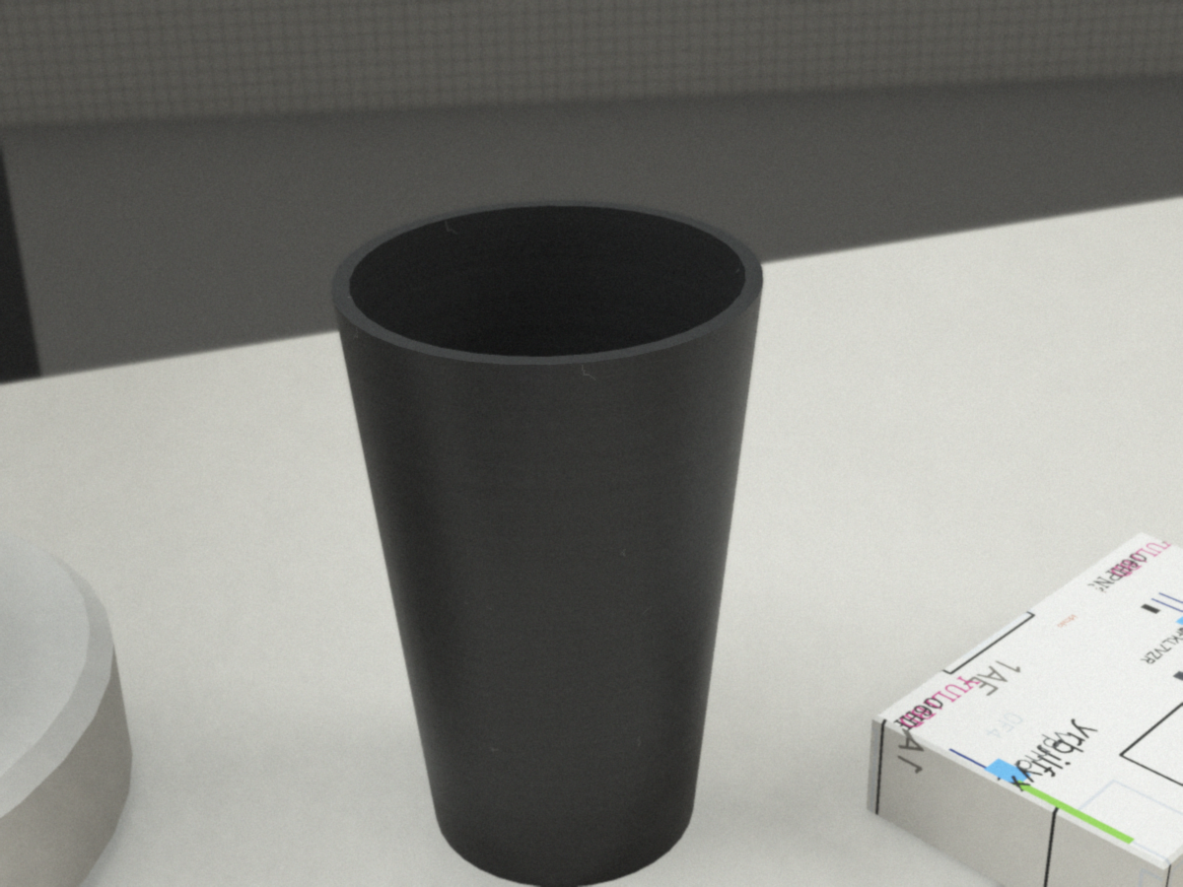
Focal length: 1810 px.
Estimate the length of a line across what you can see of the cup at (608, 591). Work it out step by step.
Physical size ≈ 12.5 cm
Edges: (531, 201), (661, 855)
Apparent size = √((661 − 531)² + (855 − 201)²) = 667 px
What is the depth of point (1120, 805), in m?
0.319
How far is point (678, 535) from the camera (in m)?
0.302
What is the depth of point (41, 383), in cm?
53.5
